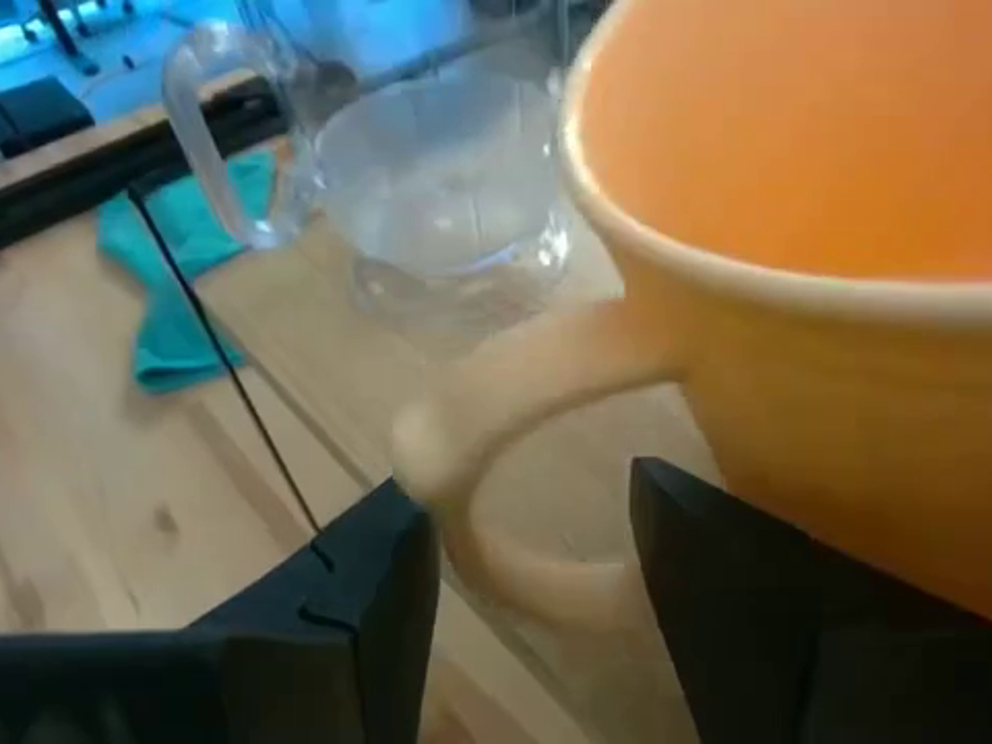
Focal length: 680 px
Q1. Does nudging the handle at [590, 352] toward the left edge of the picture mean closing in on the orange mug at [916, 389] sideways?
A1. No.

Q2. With only rightward moves allowed in the camera's view, which of the handle at [590, 352] or the orange mug at [916, 389] should be moved to close the gap between them?
A2. The handle.

